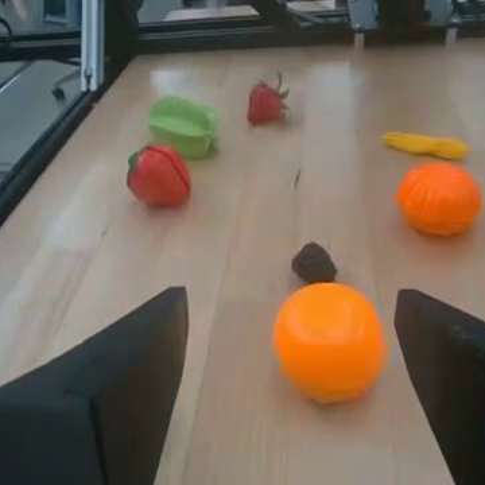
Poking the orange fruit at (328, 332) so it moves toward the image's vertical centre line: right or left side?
right
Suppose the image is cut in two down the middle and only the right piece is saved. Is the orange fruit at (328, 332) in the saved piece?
yes
